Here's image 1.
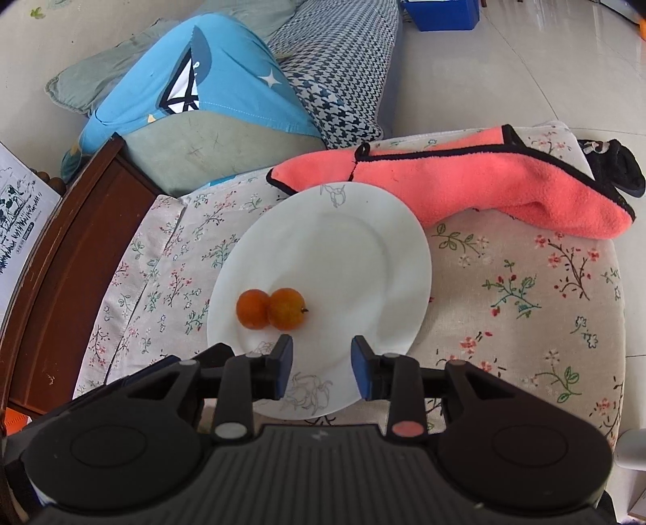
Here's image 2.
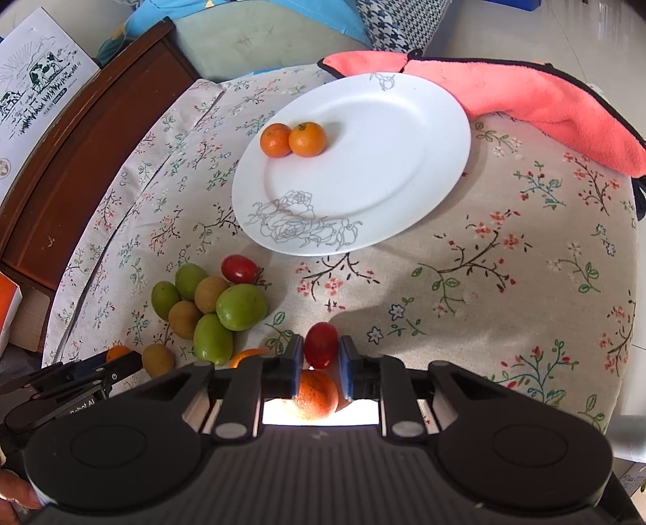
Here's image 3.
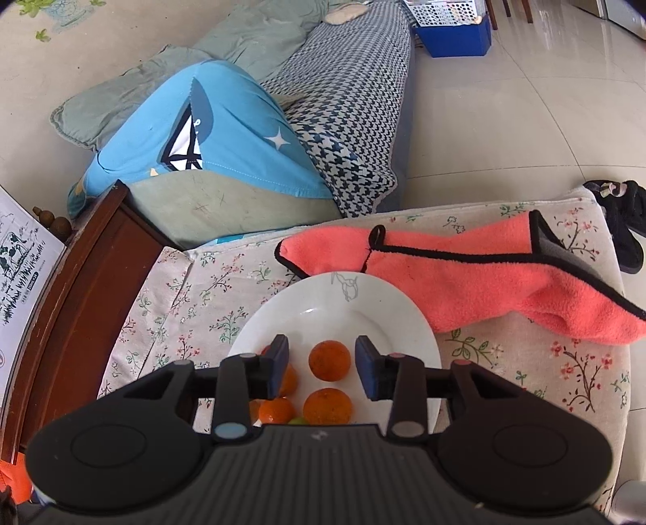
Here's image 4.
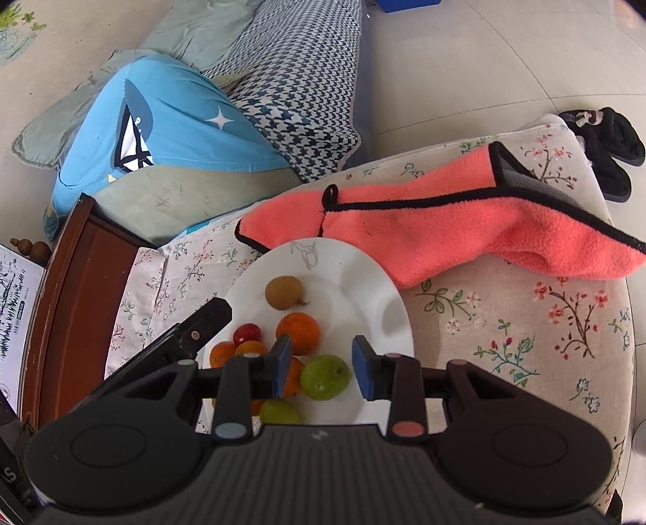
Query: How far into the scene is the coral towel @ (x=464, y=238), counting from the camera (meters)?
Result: ~0.156 meters
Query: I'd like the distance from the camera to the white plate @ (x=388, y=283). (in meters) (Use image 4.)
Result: ~0.189 meters
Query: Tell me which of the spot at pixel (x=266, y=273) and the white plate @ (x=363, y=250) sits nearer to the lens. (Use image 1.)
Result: the white plate @ (x=363, y=250)
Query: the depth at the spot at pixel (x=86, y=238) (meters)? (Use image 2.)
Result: ~0.330 meters
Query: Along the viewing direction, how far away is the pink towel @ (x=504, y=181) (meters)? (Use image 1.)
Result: ~0.173 meters
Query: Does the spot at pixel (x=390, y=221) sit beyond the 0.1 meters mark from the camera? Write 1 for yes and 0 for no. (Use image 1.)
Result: 1
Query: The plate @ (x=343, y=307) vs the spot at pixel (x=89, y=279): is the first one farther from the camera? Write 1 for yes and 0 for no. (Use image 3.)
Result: 0
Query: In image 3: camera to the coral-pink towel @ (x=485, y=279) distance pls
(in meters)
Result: ~0.171 meters
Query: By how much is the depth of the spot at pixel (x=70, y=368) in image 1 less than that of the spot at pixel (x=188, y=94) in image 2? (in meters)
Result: 0.079 meters
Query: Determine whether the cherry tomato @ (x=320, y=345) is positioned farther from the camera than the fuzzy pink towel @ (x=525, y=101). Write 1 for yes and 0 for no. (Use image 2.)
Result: 0
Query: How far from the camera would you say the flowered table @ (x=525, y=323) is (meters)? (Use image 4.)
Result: ~0.151 meters
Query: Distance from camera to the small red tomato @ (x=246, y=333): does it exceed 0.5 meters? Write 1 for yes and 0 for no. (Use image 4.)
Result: 0
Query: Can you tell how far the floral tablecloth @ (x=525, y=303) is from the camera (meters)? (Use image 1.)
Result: ~0.163 meters
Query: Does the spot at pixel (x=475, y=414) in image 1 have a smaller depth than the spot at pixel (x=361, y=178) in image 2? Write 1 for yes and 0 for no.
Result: 1
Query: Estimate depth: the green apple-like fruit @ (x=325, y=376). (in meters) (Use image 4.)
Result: ~0.176 meters
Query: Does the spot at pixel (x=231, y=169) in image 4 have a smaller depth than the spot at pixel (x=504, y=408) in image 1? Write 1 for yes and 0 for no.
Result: 0
